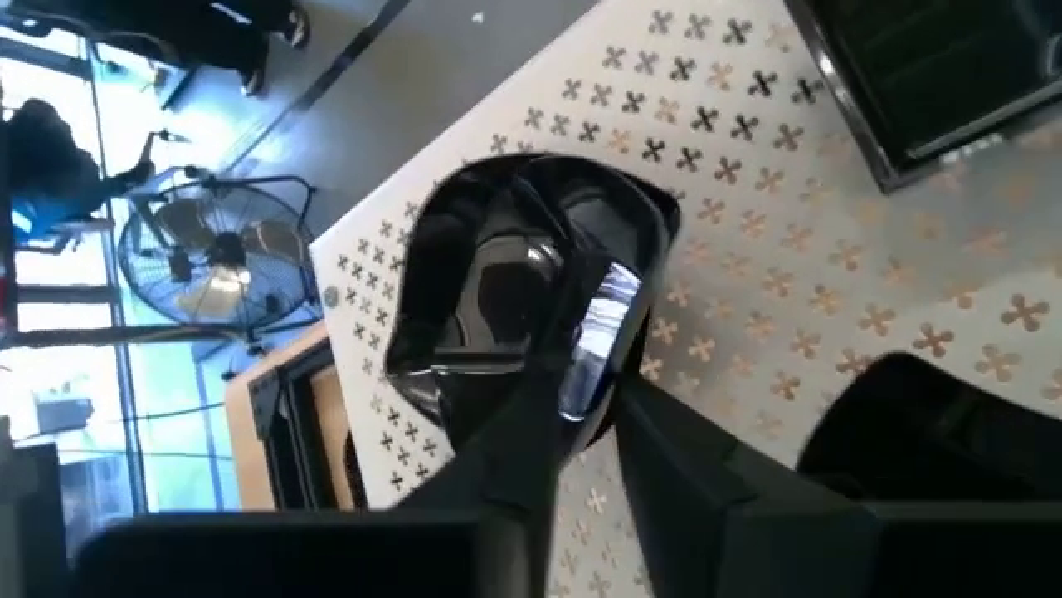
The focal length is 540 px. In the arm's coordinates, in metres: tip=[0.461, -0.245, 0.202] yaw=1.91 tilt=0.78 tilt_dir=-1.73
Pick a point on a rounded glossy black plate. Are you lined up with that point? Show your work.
Rounded glossy black plate: at (496, 284)
Where the gripper would land if lowered vertically: (594, 391)
Offset right in the picture ~ -0.025 m
Offset up in the picture ~ 0.022 m
Picture right, in the arm's axes = (cos(yaw), sin(yaw)) = (cos(1.91), sin(1.91)) = (-0.333, 0.943)
Picture up, in the arm's axes = (-sin(yaw), cos(yaw)) = (-0.943, -0.333)
Move = offset right * picture right + offset up * picture up = -0.025 * (-0.333, 0.943) + 0.022 * (-0.943, -0.333) = (-0.012, -0.031) m
Goal = tip + move = (0.461, -0.245) + (-0.012, -0.031) = (0.449, -0.276) m
Length of the move = sqrt((-0.012)**2 + (-0.031)**2) = 0.033 m
Lined up (within 0.02 m)? 0.033 >= 0.02, so no
